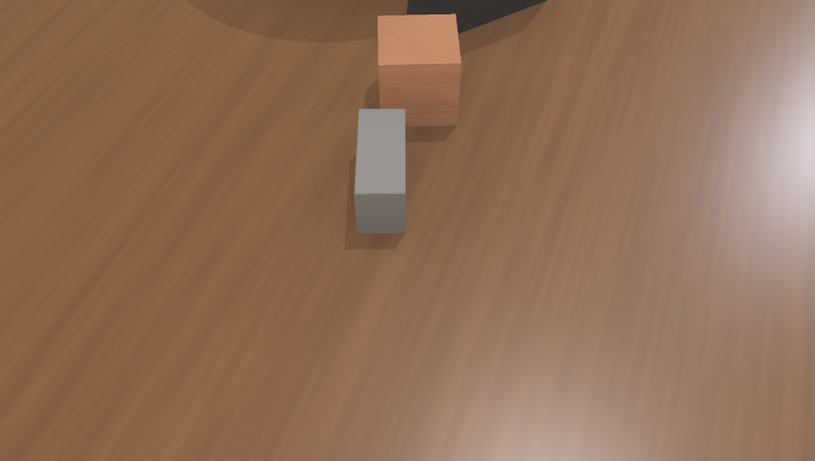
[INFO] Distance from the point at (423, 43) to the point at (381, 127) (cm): 4.2 centimeters
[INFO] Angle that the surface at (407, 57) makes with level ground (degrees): 0°
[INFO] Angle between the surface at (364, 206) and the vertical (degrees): 0°
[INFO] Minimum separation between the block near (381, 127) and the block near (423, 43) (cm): 1.3 centimeters
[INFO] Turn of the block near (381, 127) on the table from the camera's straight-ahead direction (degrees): 0°
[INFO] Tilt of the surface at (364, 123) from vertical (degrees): 90°
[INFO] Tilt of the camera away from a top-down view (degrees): 40°
